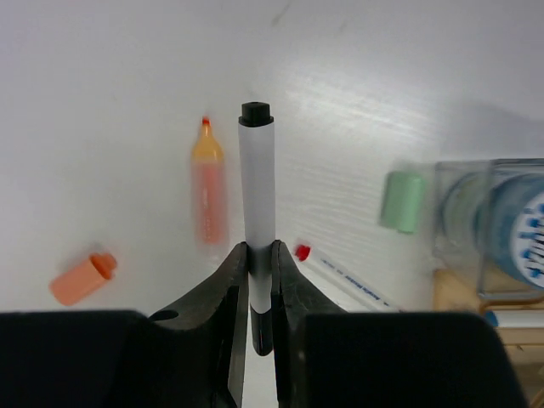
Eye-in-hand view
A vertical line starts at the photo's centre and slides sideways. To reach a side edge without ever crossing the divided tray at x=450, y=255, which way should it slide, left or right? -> left
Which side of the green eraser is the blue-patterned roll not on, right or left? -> left
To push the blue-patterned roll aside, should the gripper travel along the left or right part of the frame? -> right
